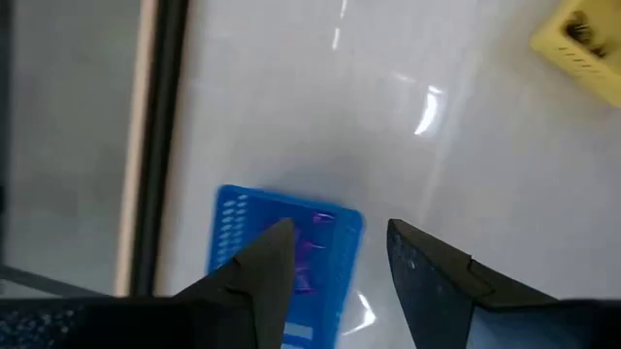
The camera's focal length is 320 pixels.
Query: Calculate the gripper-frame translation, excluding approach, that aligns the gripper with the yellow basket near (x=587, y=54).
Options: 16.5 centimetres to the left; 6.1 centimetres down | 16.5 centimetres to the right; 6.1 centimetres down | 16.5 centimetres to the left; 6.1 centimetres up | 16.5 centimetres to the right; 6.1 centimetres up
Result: 16.5 centimetres to the right; 6.1 centimetres up
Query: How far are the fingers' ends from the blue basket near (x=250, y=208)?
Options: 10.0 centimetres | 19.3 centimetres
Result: 19.3 centimetres
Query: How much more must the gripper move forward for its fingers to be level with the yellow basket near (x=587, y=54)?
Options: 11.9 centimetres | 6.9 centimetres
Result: 11.9 centimetres
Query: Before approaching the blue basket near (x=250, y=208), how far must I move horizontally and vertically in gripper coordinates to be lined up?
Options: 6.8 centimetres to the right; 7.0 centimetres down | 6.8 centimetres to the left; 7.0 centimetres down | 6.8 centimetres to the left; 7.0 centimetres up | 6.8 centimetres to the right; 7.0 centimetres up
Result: 6.8 centimetres to the left; 7.0 centimetres down
